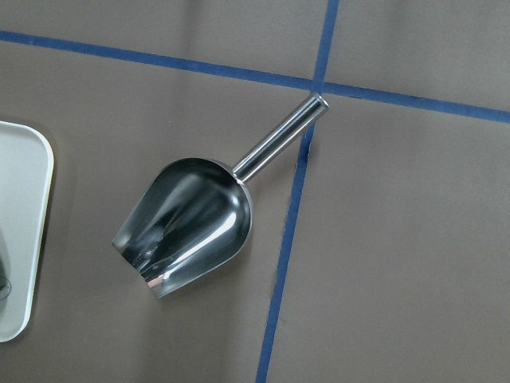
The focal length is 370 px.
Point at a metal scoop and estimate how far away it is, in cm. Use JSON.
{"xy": [188, 225], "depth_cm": 33.2}
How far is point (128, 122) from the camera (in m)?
0.364
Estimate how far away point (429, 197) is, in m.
0.340
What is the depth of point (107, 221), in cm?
37.1
